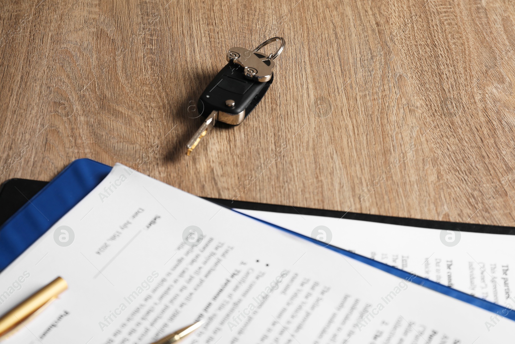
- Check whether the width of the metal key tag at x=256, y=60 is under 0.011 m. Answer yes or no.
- No
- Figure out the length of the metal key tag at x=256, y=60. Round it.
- 0.04 m
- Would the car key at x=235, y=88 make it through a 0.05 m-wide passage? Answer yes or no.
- Yes
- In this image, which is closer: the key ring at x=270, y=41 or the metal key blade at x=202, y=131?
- The metal key blade
